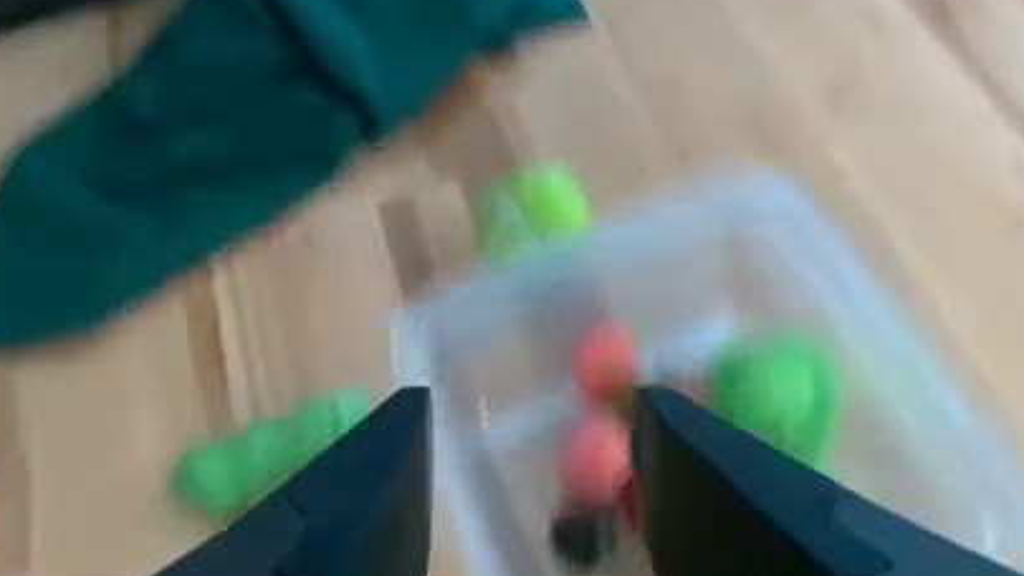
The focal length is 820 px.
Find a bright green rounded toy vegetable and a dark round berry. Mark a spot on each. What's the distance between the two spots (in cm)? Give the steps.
Bright green rounded toy vegetable: pixel (772, 382), depth ≈ 29.2 cm
Dark round berry: pixel (587, 529), depth ≈ 30.9 cm
Gap in the image plane ≈ 8.5 cm
Depth gap = 30.9 - 29.2 = 1.7 cm
Straight-line distance = √(gap in the image plane² + depth gap²) = √(8.5² + 1.7²) = 8.7 cm
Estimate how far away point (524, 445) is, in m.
0.341
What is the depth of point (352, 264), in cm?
40.2
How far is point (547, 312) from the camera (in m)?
0.325
